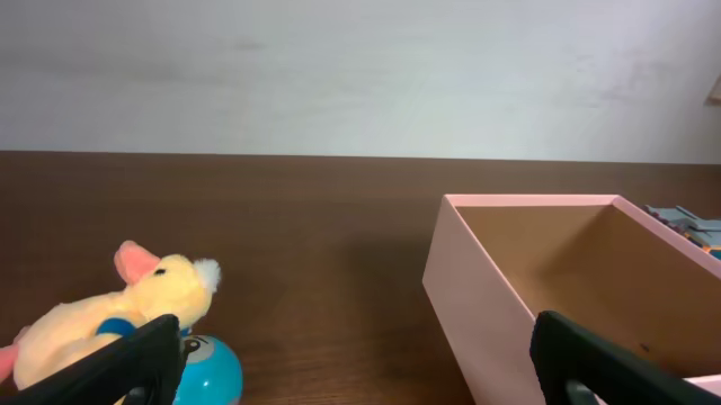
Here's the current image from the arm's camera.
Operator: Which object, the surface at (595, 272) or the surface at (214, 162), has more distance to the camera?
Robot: The surface at (214, 162)
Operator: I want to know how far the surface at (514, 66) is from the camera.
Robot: Approx. 614 millimeters
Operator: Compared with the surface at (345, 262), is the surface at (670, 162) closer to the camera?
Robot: No
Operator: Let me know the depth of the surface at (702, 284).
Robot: Approx. 295 millimeters
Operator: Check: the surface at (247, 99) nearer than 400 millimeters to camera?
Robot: No
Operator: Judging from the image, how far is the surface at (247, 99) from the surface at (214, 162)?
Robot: Approx. 110 millimeters
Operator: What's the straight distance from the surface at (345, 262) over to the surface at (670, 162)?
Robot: Approx. 800 millimeters
